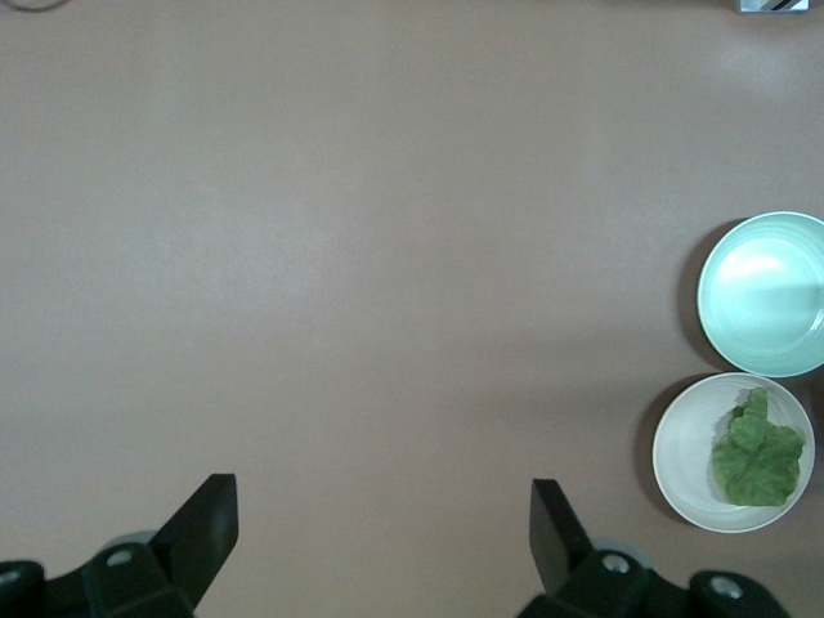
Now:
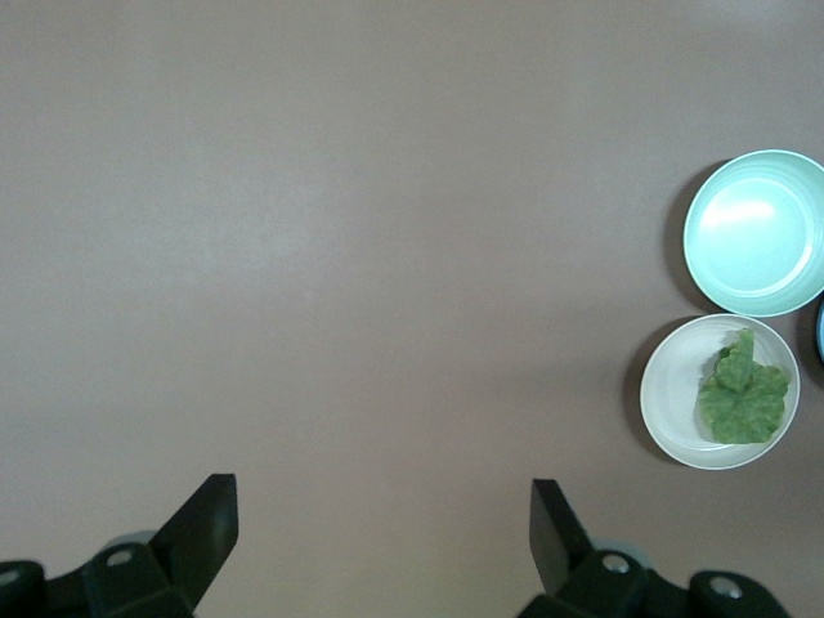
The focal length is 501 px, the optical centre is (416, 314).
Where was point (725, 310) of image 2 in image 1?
[739, 369]
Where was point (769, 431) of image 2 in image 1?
[783, 495]
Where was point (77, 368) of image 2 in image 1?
[76, 405]
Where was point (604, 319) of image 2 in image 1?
[616, 374]
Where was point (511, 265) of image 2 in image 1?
[524, 316]
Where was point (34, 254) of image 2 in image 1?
[40, 286]
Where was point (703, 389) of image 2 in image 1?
[716, 448]
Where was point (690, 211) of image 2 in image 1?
[705, 268]
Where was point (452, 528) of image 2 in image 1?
[455, 585]
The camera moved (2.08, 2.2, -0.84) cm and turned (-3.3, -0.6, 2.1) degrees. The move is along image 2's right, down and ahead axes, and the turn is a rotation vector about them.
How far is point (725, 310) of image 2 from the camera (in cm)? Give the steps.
In image 1: (739, 369)
Lens distortion: small
Without the rotation = (739, 369) rotated by (3.3, 0.6, -2.1) degrees = (746, 328)
Parallax in x = 746 - 725 = 21 px
Pixels from centre = 746 - 416 = 330 px
Depth = (focal length * move right - pixels from centre * move ahead) / parallax = (501 * 2.08 - 330 * (-0.84)) / 21 = (1042.08 - (-277.2)) / 21 = 1319.28 / 21 = 62.8 cm
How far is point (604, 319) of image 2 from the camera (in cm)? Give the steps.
In image 1: (616, 374)
Lens distortion: small
Without the rotation = (616, 374) rotated by (3.3, 0.6, -2.1) degrees = (623, 338)
Parallax in x = 623 - 604 = 19 px
Pixels from centre = 623 - 416 = 207 px
Depth = (focal length * move right - pixels from centre * move ahead) / parallax = (501 * 2.08 - 207 * (-0.84)) / 19 = (1042.08 - (-173.88)) / 19 = 1215.96 / 19 = 64.0 cm
